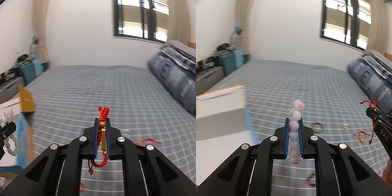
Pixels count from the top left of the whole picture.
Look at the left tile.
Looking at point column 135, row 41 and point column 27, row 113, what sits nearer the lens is point column 27, row 113.
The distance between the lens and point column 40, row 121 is forty-one centimetres.
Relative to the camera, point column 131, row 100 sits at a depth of fifty-eight centimetres.
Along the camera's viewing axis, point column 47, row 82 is eighty-nine centimetres out.
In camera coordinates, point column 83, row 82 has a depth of eighty-four centimetres.
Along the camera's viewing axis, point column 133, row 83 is eighty centimetres out.
